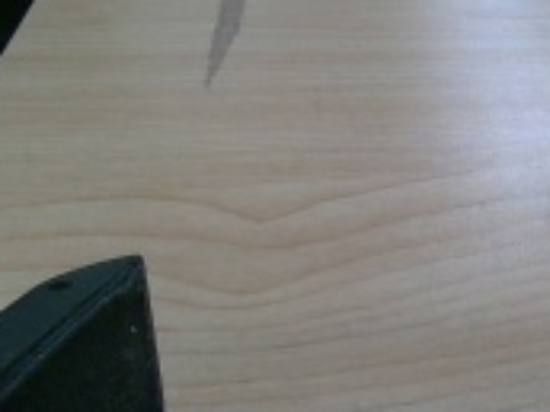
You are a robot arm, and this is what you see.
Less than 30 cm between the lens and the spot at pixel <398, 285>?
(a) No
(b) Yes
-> b
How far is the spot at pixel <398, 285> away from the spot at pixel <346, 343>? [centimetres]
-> 2.2 cm
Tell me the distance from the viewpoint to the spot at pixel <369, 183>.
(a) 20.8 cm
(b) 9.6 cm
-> a
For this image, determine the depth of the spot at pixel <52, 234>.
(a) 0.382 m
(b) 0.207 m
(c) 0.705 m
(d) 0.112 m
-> b
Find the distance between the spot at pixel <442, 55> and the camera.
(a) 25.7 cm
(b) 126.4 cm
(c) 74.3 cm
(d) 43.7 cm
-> a
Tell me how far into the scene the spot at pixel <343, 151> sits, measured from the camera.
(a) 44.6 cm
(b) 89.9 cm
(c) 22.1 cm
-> c
